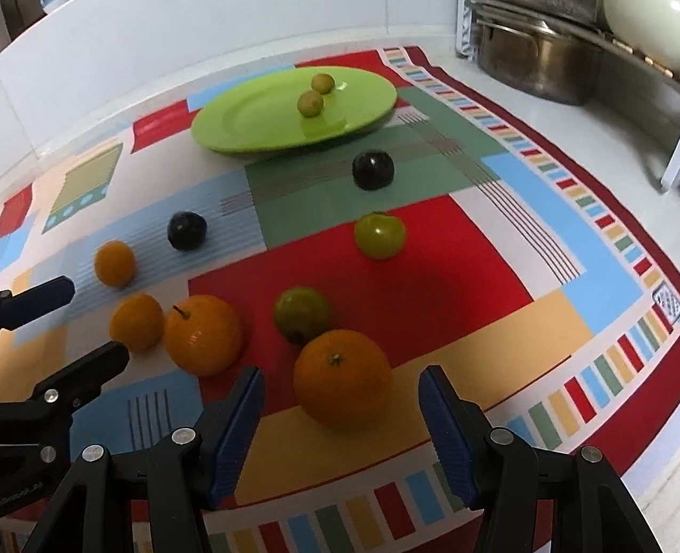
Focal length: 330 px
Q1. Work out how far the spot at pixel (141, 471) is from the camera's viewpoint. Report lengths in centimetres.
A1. 6.0

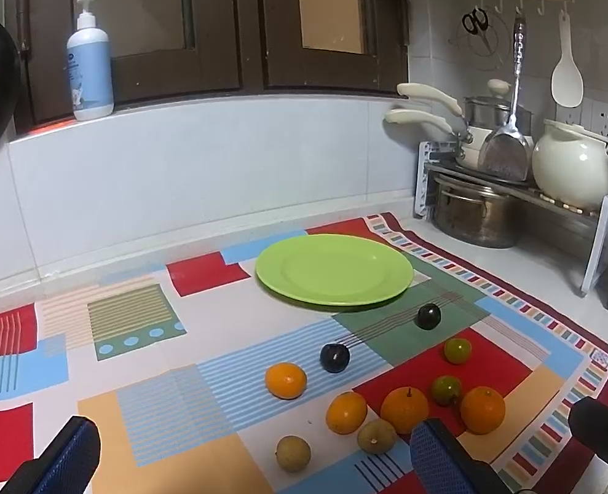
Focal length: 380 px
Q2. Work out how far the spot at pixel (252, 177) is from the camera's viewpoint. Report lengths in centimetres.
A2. 58.5

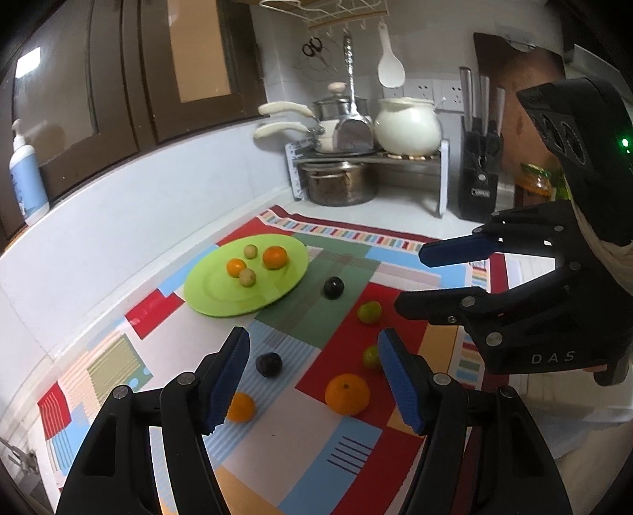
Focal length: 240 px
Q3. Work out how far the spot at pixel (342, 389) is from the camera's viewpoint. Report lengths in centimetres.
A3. 18.6

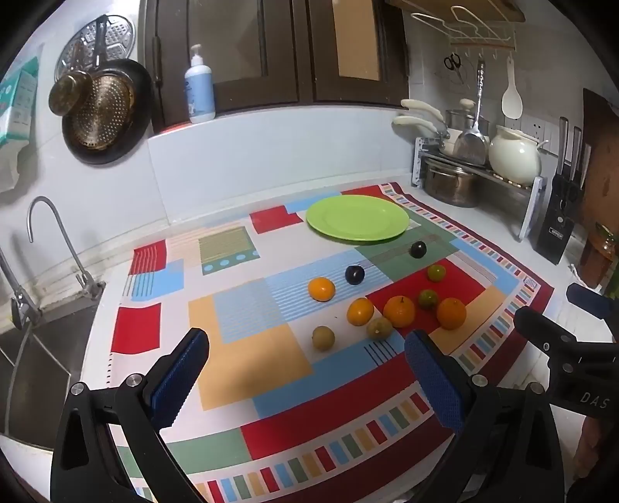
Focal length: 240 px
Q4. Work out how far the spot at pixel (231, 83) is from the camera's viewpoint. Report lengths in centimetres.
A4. 41.7

